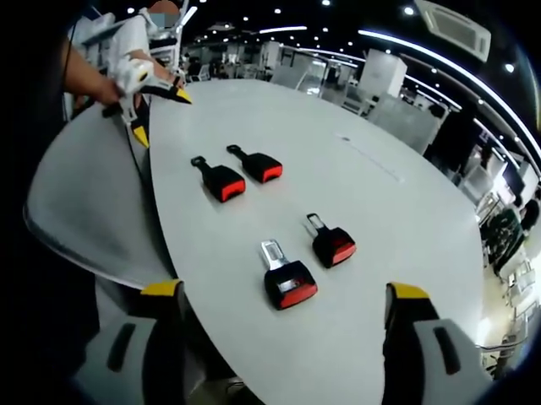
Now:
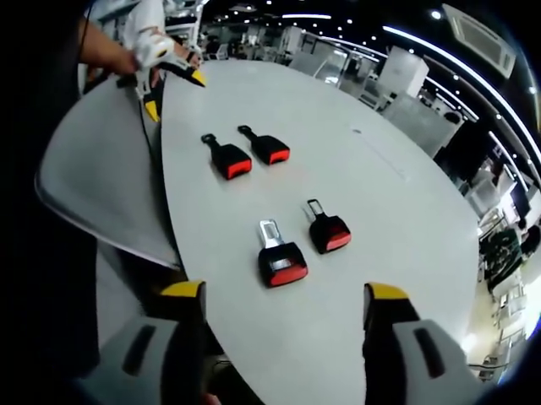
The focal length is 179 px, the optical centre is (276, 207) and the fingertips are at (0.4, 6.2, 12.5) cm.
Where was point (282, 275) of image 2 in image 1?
[292, 296]
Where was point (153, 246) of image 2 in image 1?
[152, 278]
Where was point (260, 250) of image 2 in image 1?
[265, 272]
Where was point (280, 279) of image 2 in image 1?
[290, 300]
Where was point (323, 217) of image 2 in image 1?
[325, 230]
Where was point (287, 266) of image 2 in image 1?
[296, 286]
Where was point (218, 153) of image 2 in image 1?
[209, 175]
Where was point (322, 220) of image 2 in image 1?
[324, 234]
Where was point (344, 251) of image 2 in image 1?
[350, 262]
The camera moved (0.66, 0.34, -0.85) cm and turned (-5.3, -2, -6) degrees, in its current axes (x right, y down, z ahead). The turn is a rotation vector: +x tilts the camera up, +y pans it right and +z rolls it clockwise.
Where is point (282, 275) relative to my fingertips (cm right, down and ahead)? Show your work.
Match in image 1: (292, 296)
Lens distortion: small
Corrected for the turn = (292, 296) rotated by (5.3, 2, 6) degrees = (289, 278)
Shift in x = 289 - 282 = 7 px, too small to triangulate
Depth ≈ 19.3 cm
Right of the camera ≈ 0.7 cm
Down from the camera ≈ 7.9 cm
Offset = (right, down, depth) - fingertips = (0.7, 7.9, 19.3) - (0.4, 6.2, 12.5) = (0.3, 1.7, 6.8) cm
Between the fingers? no
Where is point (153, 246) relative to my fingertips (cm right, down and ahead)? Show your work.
Match in image 1: (152, 278)
Lens distortion: too large to triangulate
Depth ≈ 17.8 cm
Right of the camera ≈ -15.1 cm
Down from the camera ≈ 4.9 cm
Offset = (right, down, depth) - fingertips = (-15.1, 4.9, 17.8) - (0.4, 6.2, 12.5) = (-15.5, -1.3, 5.3) cm
Between the fingers? no
